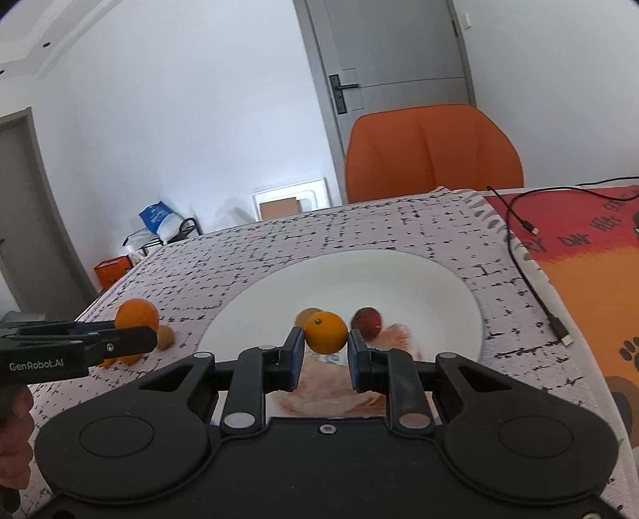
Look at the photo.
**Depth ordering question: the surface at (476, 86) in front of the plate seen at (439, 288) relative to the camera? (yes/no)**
no

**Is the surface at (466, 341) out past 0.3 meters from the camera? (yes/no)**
no

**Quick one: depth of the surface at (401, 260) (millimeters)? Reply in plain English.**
Measured from the camera, the surface at (401, 260) is 256 millimeters away.

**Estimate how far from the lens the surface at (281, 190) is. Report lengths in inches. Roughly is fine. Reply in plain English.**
The camera is separated from the surface at (281, 190) by 69 inches.

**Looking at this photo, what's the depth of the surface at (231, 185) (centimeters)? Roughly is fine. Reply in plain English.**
The surface at (231, 185) is at a depth of 179 centimeters.

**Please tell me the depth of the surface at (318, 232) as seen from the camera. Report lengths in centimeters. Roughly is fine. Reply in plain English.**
From the viewpoint of this photo, the surface at (318, 232) is 44 centimeters away.

